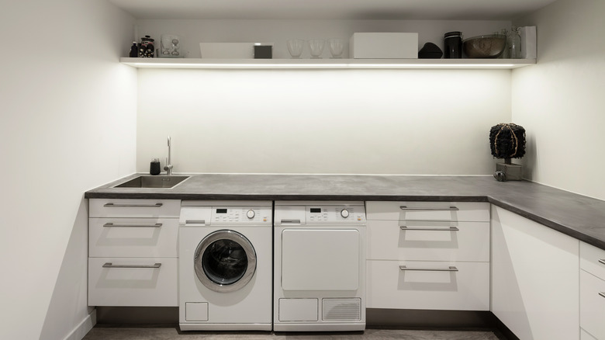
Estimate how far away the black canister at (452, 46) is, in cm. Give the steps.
Opposite edges: (452, 31), (452, 58)
True size ≈ 21.0 cm
Size in the image = 58 - 31 = 27 px
Focal length ≈ 400 px
Distance from the camera = focal length × true size / size in the image = 400 × 21.0 / 27 = 311.1 cm
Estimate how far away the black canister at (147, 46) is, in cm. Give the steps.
Opposite edges: (146, 35), (147, 57)
True size ≈ 17.2 cm
Size in the image = √((147 - 146)² + (57 - 35)²) = 22 px
Distance from the camera = focal length × true size / size in the image = 400 × 17.2 / 22 = 312.7 cm
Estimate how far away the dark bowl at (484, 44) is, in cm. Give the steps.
Opposite edges: (462, 48), (505, 45)
True size ≈ 31.6 cm
Size in the image = √((505 - 462)² + (48 - 45)²) = 43 px
Distance from the camera = focal length × true size / size in the image = 400 × 31.6 / 43 = 294.0 cm
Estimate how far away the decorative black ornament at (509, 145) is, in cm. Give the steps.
Opposite edges: (507, 123), (507, 163)
True size ≈ 29.7 cm
Size in the image = 163 - 123 = 40 px
Distance from the camera = focal length × true size / size in the image = 400 × 29.7 / 40 = 297.0 cm
